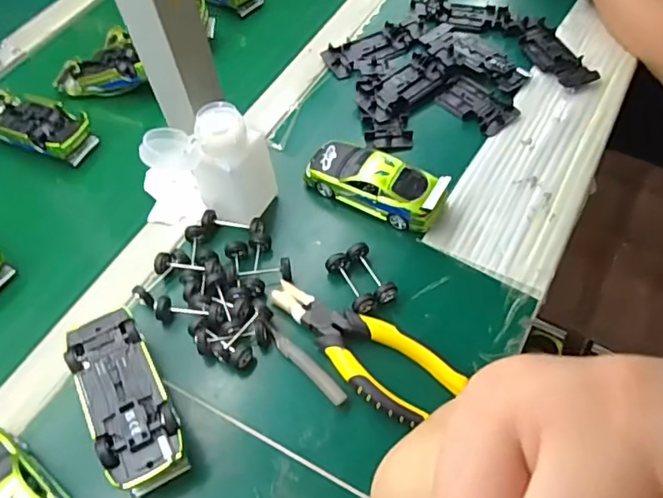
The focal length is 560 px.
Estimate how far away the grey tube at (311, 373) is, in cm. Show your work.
Opposite edges: (275, 333), (345, 401)
Physical size ≈ 7.5 cm
Apparent size = √((345 − 275)² + (401 − 333)²) = 98 px
Distance = focal length × physical size ÷ apparent size = 560 × 7.5 ÷ 98 = 42.9 cm
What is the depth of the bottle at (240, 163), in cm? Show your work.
Opposite edges: (216, 101), (246, 225)
Physical size ≈ 10.8 cm
Apparent size = √((246 − 216)² + (225 − 101)²) = 128 px
Distance = focal length × physical size ÷ apparent size = 560 × 10.8 ÷ 128 = 47.2 cm
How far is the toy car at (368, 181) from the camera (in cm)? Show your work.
Opposite edges: (310, 160), (441, 210)
Physical size ≈ 12.7 cm
Apparent size = √((441 − 310)² + (210 − 160)²) = 140 px
Distance = focal length × physical size ÷ apparent size = 560 × 12.7 ÷ 140 = 50.8 cm
